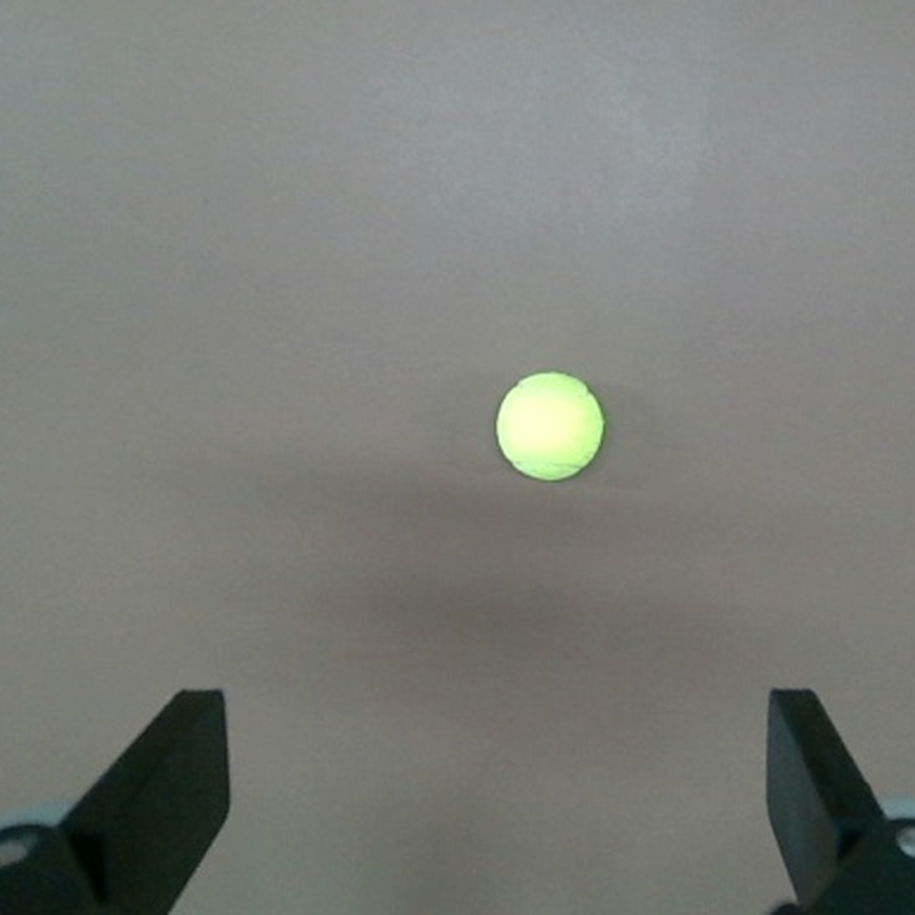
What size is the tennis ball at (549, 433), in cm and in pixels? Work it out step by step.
Physical size ≈ 6.3 cm
Edge pixels: (549, 374), (549, 478)
Size in pixels = 478 - 374 = 104 px
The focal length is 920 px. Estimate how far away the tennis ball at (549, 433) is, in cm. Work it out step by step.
Depth = focal length * physical size / size in pixels = 920 * 6.3 / 104 = 55.7 cm
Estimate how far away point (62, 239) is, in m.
0.597
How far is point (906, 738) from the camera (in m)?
0.615
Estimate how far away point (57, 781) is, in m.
0.631
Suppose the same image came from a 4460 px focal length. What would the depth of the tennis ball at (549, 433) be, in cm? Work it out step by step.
Depth = focal length * physical size / size in pixels = 4460 * 6.3 / 104 = 270.2 cm
